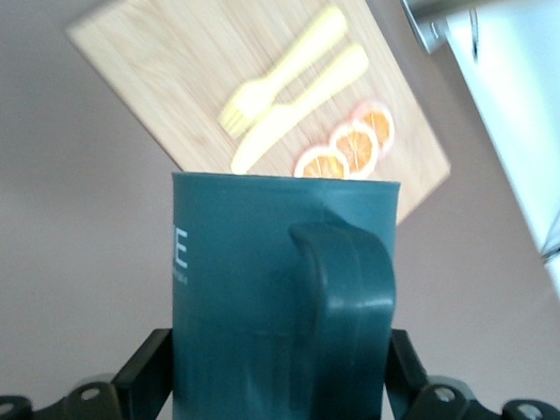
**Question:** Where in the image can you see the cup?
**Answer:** column 270, row 294

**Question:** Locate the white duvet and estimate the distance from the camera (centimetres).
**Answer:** not found

